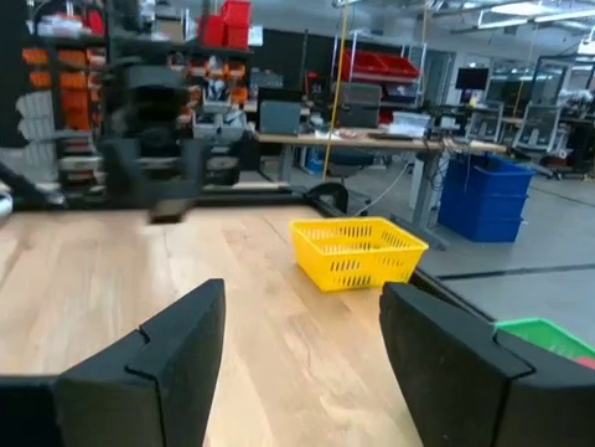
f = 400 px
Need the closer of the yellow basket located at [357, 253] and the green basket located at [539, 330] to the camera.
The green basket
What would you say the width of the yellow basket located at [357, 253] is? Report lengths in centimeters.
16.2 cm
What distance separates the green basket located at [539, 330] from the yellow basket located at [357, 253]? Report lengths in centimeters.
19.0 cm
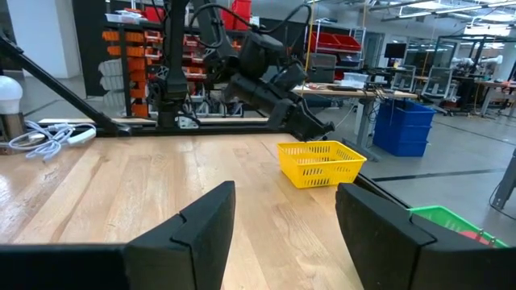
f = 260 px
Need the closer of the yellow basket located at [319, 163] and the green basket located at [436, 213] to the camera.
The green basket
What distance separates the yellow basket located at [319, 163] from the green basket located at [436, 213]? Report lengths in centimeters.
18.8 cm
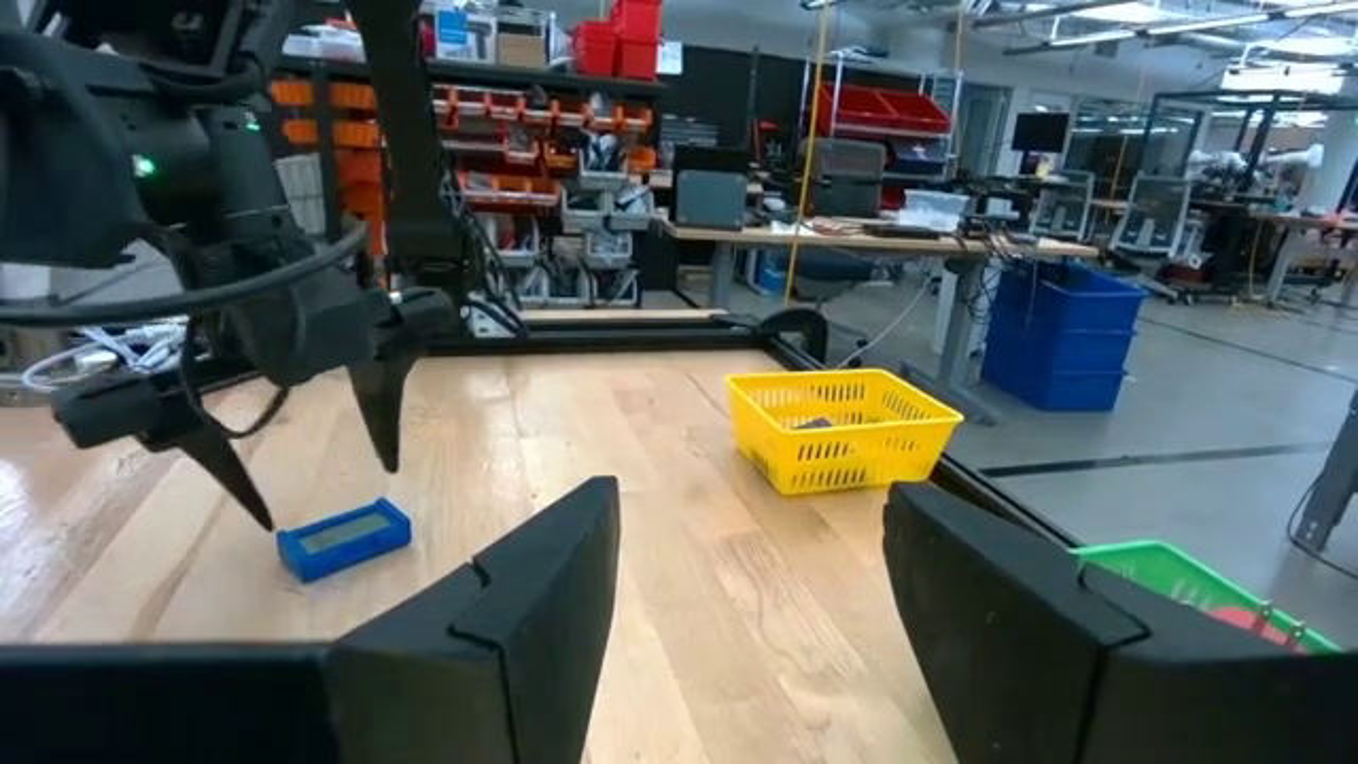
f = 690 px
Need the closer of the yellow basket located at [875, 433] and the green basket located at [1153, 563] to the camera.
The green basket
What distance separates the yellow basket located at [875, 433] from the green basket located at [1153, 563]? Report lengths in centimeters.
18.0 cm
